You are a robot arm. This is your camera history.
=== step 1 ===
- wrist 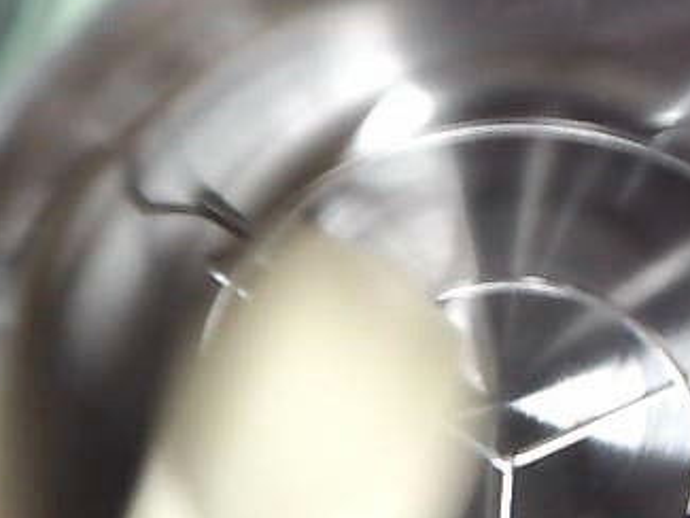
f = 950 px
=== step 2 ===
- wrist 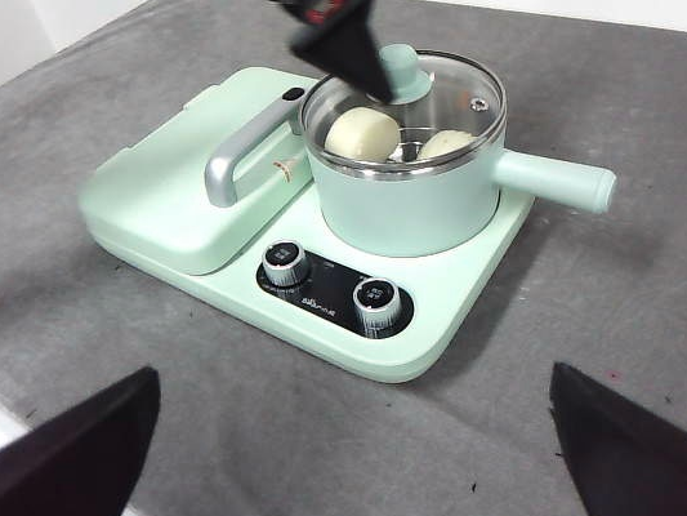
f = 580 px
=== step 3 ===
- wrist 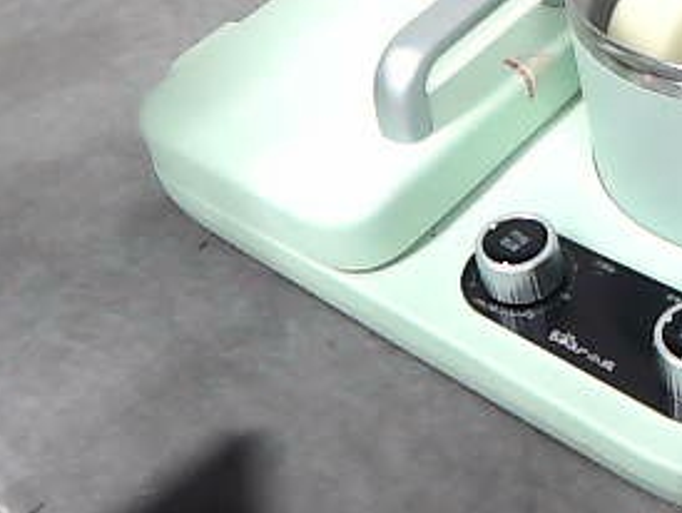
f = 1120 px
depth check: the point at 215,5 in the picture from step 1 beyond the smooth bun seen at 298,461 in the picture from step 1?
no
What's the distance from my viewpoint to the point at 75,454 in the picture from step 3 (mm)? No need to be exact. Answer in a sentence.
In camera coordinates, the point at 75,454 in the picture from step 3 has a depth of 522 mm.
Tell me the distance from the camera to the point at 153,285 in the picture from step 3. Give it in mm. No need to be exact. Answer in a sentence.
From the lens, the point at 153,285 in the picture from step 3 is about 585 mm away.
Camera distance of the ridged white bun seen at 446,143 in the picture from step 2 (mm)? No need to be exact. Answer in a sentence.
From where the picture was taken, the ridged white bun seen at 446,143 in the picture from step 2 is about 426 mm away.
